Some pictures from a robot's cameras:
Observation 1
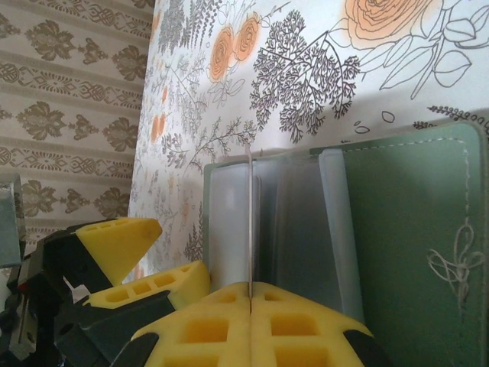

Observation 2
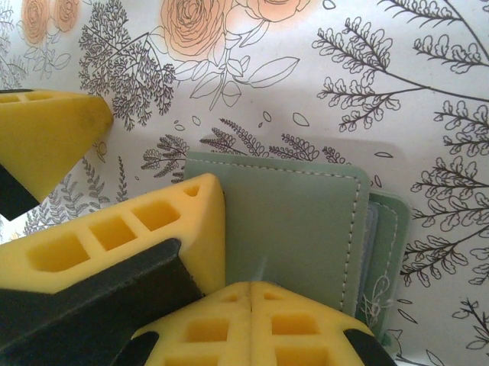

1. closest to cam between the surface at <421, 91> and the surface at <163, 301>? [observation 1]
surface at <421, 91>
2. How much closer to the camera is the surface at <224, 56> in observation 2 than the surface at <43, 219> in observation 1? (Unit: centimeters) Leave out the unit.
43.0
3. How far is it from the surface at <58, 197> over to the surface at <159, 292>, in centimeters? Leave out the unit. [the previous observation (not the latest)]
51.7
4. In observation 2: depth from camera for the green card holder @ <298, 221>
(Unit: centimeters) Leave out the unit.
9.1
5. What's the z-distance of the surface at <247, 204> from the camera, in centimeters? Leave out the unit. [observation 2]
9.9
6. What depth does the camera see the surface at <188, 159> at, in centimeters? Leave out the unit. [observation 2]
11.3
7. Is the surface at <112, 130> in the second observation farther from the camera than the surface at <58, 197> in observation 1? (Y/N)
N
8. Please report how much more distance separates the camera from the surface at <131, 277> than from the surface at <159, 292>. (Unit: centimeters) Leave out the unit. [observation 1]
30.0
